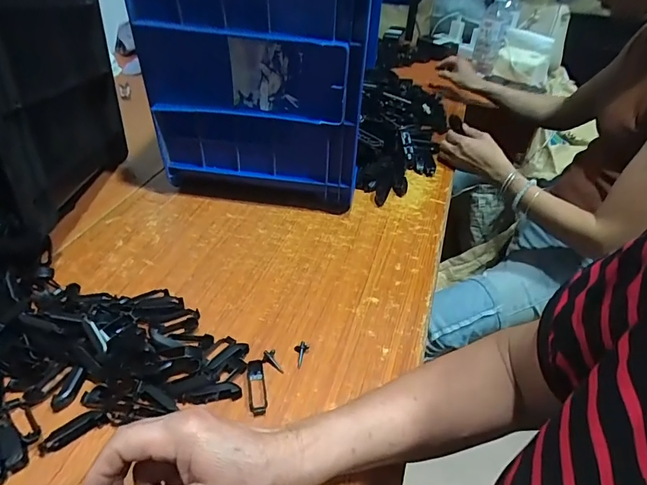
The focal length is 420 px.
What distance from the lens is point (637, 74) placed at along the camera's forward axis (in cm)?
72.0

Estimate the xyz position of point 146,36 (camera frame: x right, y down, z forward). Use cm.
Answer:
(-22.3, -25.9, 52.9)

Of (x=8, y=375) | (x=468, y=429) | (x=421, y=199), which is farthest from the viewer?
(x=421, y=199)

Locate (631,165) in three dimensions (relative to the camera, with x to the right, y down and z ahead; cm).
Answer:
(44.4, -11.2, 60.6)

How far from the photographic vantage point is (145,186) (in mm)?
712

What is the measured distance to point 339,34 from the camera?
698 millimetres

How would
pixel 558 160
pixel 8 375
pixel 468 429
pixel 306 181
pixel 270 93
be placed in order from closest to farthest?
pixel 468 429, pixel 8 375, pixel 270 93, pixel 306 181, pixel 558 160

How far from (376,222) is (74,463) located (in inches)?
18.47

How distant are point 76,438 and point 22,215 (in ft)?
0.827

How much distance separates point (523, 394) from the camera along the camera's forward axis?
351 millimetres

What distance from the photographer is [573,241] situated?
0.676 m

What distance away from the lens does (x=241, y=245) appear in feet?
1.988

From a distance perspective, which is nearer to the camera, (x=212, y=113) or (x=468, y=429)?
(x=468, y=429)

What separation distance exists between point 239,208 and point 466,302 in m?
0.432

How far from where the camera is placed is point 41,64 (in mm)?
513

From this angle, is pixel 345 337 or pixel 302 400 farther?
pixel 345 337

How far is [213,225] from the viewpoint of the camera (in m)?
0.638

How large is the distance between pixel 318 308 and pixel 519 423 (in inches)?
9.67

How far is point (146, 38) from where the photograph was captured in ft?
1.739

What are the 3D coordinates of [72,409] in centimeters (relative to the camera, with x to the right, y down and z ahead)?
(-24.3, 16.2, 40.7)

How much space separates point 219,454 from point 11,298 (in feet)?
1.188

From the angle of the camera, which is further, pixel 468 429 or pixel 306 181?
pixel 306 181

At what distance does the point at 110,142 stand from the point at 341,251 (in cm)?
43.9
